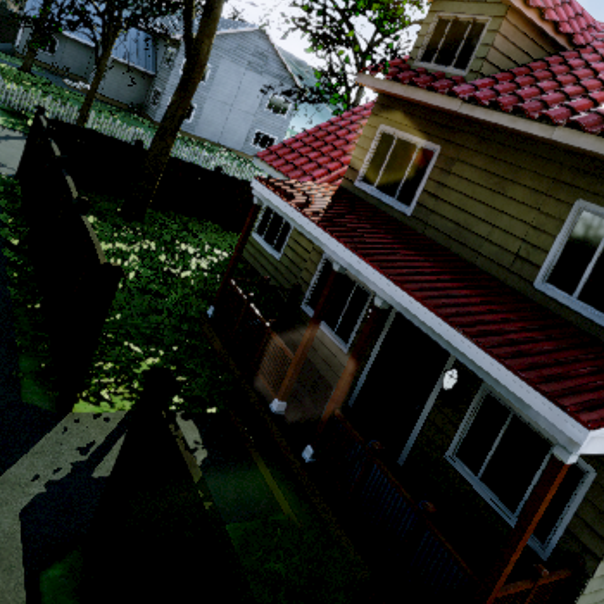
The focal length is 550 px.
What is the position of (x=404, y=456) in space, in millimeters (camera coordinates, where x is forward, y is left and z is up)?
(9388, -1758, -2513)

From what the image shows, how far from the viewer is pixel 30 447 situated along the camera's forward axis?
7459mm

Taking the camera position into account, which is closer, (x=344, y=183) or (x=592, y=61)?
(x=592, y=61)

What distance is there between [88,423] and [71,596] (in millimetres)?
2674

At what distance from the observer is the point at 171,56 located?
127ft

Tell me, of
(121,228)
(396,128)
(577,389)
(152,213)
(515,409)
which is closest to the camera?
(577,389)

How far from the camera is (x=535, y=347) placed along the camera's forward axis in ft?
20.7

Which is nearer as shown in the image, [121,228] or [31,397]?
[31,397]

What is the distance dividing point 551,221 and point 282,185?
524 cm

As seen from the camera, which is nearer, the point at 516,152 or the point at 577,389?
the point at 577,389

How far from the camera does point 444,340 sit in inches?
258

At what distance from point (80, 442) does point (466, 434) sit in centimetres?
547

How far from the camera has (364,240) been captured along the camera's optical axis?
8.64 meters

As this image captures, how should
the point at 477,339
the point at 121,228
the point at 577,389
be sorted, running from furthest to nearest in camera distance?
the point at 121,228
the point at 477,339
the point at 577,389

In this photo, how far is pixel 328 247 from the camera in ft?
28.6

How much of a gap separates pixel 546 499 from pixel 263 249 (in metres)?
11.8

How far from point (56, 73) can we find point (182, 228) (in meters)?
35.2

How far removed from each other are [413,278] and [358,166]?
483 centimetres

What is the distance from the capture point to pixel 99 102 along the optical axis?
39047mm

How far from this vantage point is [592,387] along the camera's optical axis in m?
5.63

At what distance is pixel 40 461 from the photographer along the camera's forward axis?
7.31 m

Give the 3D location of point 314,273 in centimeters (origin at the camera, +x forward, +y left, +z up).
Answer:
(1232, -34, 70)

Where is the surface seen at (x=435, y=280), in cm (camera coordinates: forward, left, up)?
(764, -191, 34)
